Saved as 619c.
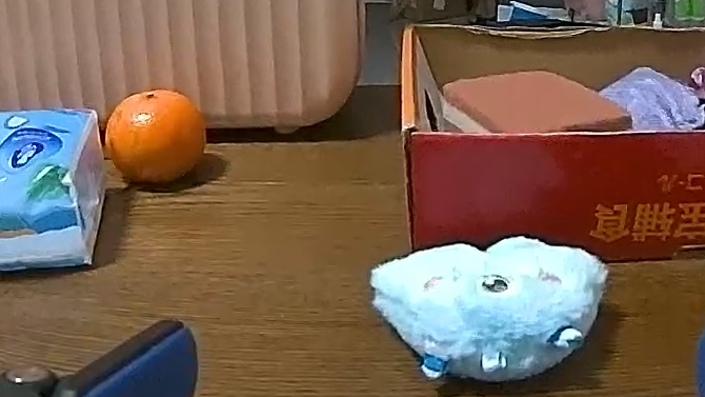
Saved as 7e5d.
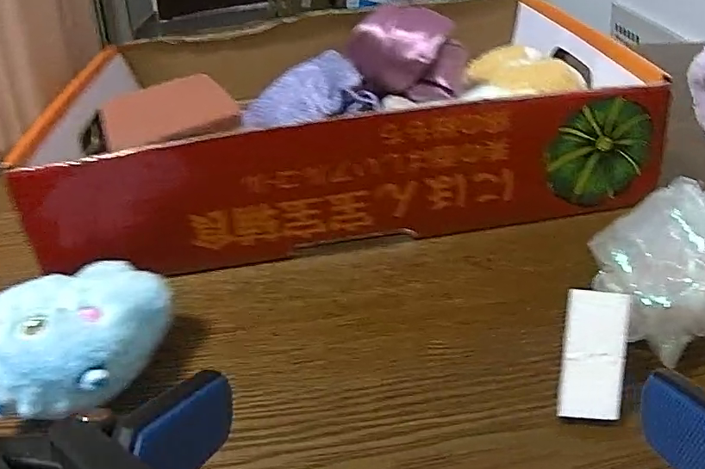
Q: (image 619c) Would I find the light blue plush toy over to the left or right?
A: Right.
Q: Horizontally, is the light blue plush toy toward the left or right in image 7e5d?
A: Left.
